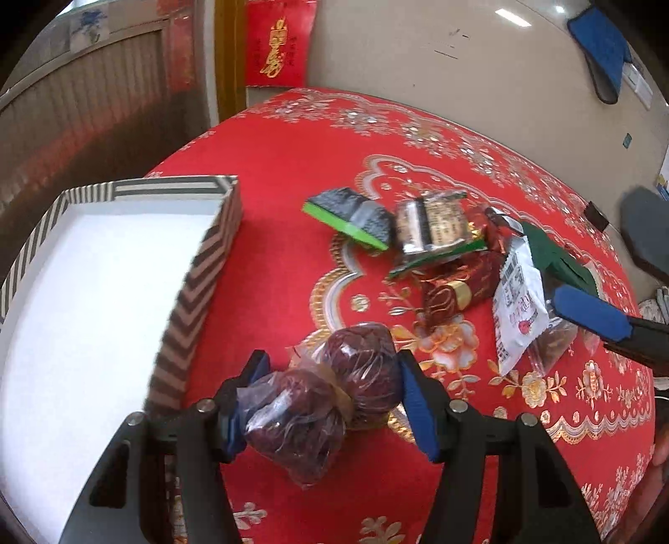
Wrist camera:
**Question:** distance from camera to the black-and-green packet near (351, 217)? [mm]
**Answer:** 154mm

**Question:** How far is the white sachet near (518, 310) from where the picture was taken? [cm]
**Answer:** 12.5cm

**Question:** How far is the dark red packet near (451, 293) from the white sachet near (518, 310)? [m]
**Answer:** 0.046m

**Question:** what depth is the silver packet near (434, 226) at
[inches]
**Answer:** 6.0in

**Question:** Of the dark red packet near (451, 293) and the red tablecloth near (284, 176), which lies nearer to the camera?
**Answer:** the dark red packet

